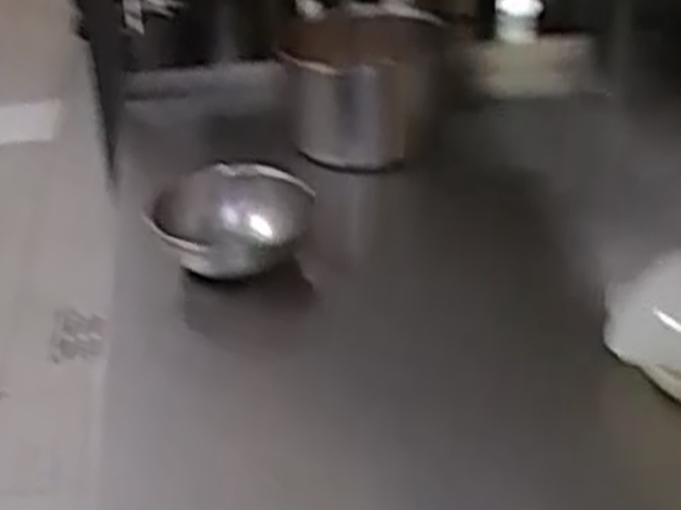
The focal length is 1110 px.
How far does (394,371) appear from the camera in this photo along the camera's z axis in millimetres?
934

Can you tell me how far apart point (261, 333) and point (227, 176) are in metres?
0.165

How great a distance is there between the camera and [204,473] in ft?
3.284

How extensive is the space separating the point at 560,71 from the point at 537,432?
2.399 ft

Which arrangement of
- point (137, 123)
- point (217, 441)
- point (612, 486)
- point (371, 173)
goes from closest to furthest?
point (612, 486)
point (217, 441)
point (371, 173)
point (137, 123)

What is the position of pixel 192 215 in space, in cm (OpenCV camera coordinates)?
(-14.5, -3.9, 108.1)

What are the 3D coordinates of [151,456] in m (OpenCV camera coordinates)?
(-0.176, 0.189, 1.030)

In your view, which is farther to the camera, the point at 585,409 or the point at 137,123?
the point at 137,123

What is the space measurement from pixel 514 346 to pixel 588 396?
78 mm

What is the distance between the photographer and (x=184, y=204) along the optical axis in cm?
108.9

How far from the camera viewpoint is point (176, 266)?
103.4cm

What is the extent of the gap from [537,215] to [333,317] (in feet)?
0.853

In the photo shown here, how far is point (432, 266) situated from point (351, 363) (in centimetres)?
34.6

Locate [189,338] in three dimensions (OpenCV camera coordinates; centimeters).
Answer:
(-13.8, 7.7, 100.9)

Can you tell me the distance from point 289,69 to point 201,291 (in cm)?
35.0

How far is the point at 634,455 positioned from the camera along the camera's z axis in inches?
34.67

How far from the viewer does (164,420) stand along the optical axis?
3.359 ft

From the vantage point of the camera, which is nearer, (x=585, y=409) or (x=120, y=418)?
(x=585, y=409)

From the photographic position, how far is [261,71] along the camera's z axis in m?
1.364

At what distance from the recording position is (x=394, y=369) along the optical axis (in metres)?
0.933

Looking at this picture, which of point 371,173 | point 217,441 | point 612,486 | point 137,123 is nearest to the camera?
point 612,486

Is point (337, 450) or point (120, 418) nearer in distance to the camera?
point (337, 450)

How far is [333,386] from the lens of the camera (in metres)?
0.967
